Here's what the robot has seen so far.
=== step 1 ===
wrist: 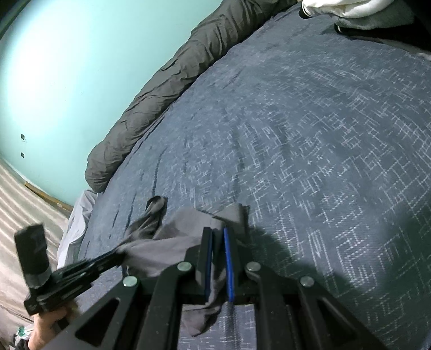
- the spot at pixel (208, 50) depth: 653mm
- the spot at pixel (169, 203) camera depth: 282mm
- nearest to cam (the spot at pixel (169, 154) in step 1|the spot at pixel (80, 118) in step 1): the spot at pixel (169, 154) in step 1
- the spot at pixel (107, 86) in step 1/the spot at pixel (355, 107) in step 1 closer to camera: the spot at pixel (355, 107) in step 1
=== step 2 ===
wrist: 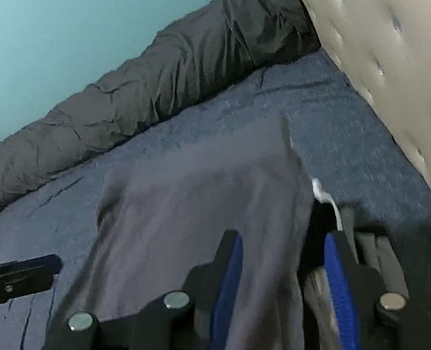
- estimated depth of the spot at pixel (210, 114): 895mm
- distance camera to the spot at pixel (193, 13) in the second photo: 1026mm
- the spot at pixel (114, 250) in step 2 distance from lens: 234mm
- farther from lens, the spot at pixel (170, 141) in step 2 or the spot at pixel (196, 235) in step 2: the spot at pixel (170, 141) in step 2
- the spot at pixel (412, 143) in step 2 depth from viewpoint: 379mm
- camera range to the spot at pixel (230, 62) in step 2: 885mm
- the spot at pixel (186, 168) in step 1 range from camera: 306mm
